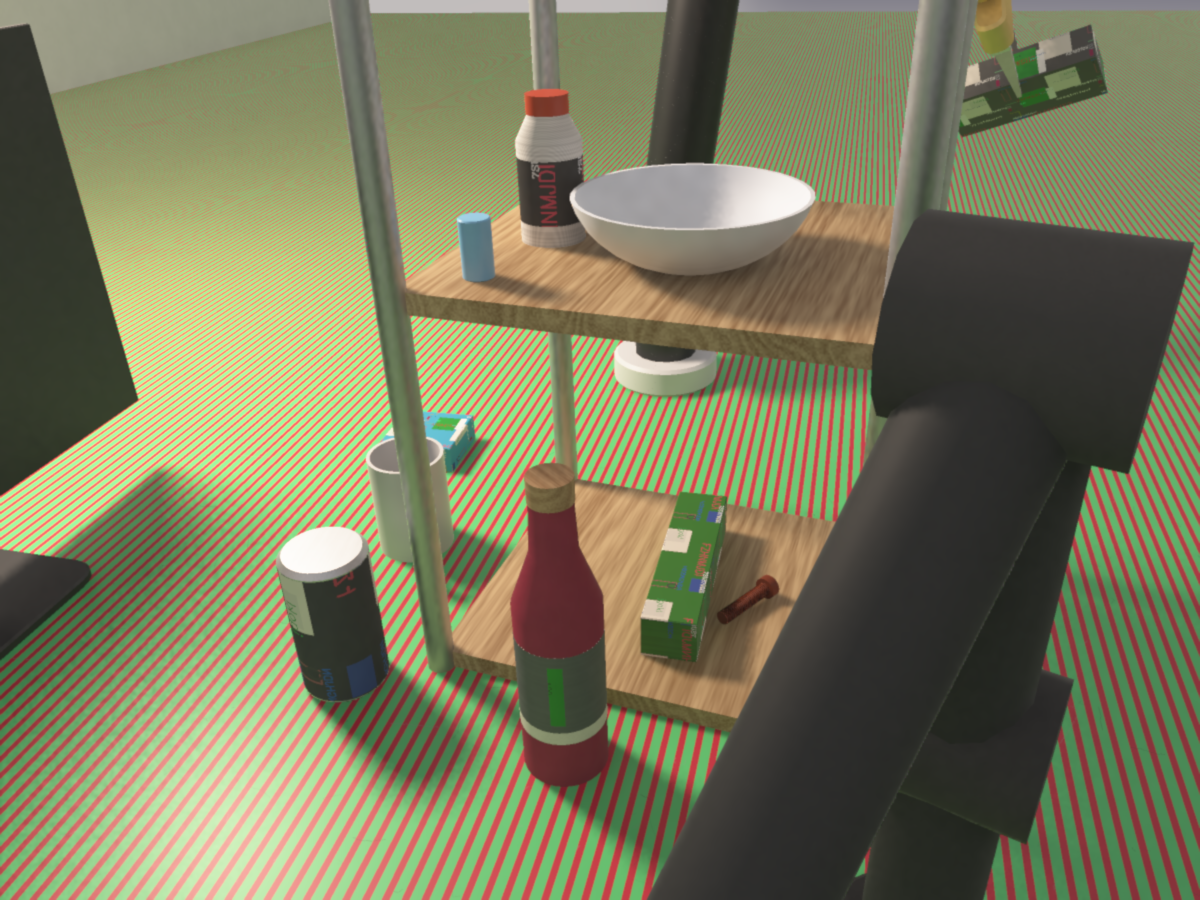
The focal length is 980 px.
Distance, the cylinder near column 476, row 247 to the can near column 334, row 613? 11.1 inches
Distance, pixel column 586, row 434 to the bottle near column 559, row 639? 20.4 inches
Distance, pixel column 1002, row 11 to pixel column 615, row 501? 25.6 inches
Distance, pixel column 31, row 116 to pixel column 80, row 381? 9.7 inches
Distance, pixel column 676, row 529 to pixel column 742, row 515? 4.3 inches
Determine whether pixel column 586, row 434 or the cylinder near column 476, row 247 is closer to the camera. the cylinder near column 476, row 247
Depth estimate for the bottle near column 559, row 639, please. 24.0 inches
